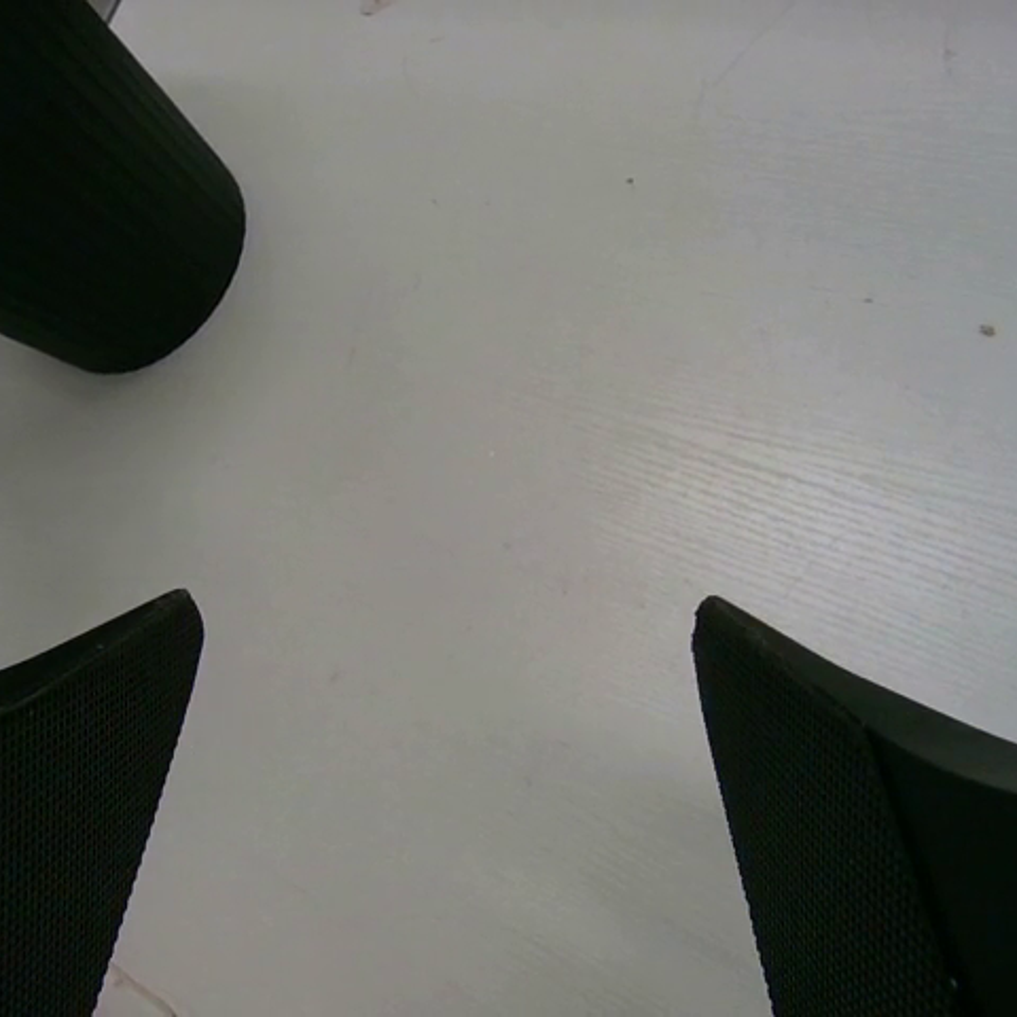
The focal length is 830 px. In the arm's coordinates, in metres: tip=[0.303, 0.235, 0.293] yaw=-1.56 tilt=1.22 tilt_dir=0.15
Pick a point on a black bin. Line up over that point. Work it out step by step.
Black bin: at (1, 168)
Going straight down, the gripper lands at: (675, 720)
Gap right in the image ≈ -0.284 m
Gap up in the image ≈ 0.258 m
Image right, in the arm's axes = (cos(yaw), sin(yaw)) = (cos(-1.56), sin(-1.56)) = (0.011, -1.000)
Image up, in the arm's axes = (-sin(yaw), cos(yaw)) = (1.000, 0.011)
Move = gap right * image right + gap up * image up = -0.284 * (0.011, -1.000) + 0.258 * (1.000, 0.011) = (0.255, 0.287) m
New position = tip + move = (0.303, 0.235) + (0.255, 0.287) = (0.558, 0.522) m
Distance to move = sqrt(0.255^2 + 0.287^2) = 0.384 m
Lined up to begin with (within 0.02 m)? 0.384 >= 0.02, so no
